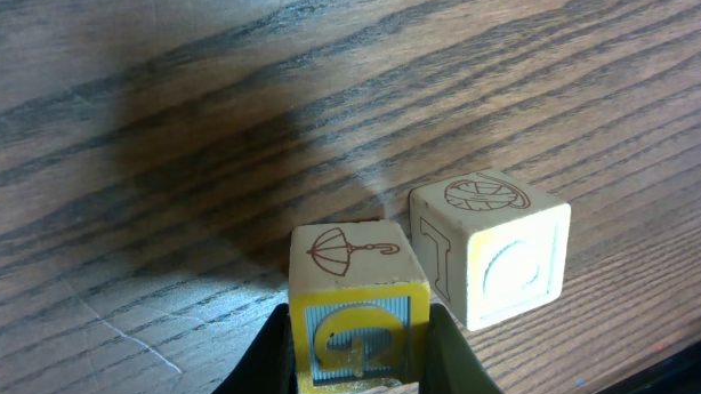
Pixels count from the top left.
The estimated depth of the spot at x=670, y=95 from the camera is 12.7 centimetres.
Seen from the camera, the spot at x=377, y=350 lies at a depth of 8.0 centimetres.
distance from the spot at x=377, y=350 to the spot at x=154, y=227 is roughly 6.0 centimetres
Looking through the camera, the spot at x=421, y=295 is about 7.8 centimetres away.
